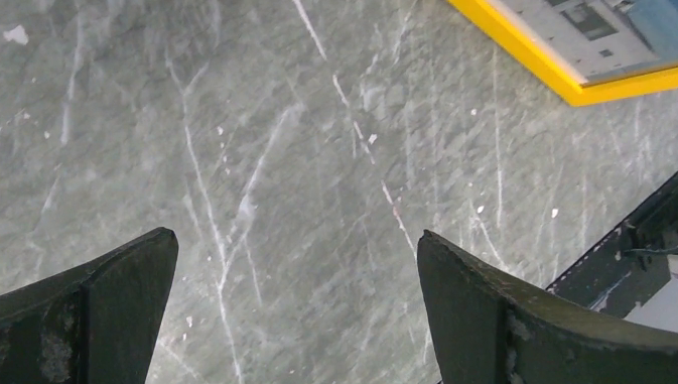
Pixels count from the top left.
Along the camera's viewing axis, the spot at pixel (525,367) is 77 mm out.
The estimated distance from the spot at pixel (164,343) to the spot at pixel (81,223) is 108 mm.
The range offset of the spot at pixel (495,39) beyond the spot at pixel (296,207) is 58 mm.
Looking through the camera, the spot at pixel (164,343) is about 317 mm away.
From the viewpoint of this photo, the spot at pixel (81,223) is 281 mm away.
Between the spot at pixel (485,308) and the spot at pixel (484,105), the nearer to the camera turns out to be the spot at pixel (485,308).
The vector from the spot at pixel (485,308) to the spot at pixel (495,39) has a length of 372 mm.
